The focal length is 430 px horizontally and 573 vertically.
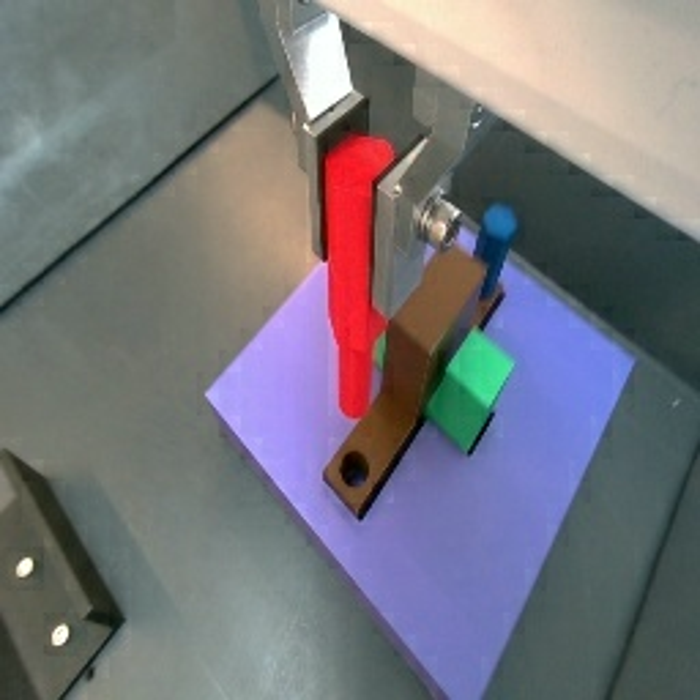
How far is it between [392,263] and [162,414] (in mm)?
296

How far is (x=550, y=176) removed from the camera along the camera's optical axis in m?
0.364

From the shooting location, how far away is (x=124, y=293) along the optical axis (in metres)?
0.416

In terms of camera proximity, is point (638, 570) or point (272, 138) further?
point (272, 138)

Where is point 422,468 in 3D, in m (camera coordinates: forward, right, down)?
(0.290, 0.055, 0.061)

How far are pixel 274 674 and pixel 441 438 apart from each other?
0.547 feet

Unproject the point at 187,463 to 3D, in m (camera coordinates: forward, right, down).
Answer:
(0.349, -0.127, 0.070)

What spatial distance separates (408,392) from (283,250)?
0.215 m

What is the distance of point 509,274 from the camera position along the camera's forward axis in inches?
13.85

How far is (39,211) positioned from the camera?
16.47 inches

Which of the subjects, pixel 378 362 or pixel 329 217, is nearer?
pixel 329 217

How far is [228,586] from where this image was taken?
31.2 cm

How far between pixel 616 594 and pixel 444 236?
302mm

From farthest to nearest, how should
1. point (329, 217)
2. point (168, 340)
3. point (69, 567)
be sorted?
1. point (168, 340)
2. point (69, 567)
3. point (329, 217)

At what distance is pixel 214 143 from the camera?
1.639ft

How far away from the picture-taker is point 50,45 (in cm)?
41.8

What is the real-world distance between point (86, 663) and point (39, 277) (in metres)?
0.287

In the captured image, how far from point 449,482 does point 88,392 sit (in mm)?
312

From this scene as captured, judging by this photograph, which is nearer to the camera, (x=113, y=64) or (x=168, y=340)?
(x=168, y=340)

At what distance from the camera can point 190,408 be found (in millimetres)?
368

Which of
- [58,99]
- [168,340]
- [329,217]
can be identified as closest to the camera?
[329,217]

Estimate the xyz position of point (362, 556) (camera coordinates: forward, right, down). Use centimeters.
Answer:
(26.8, 1.3, 9.8)

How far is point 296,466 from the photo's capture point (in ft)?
0.955
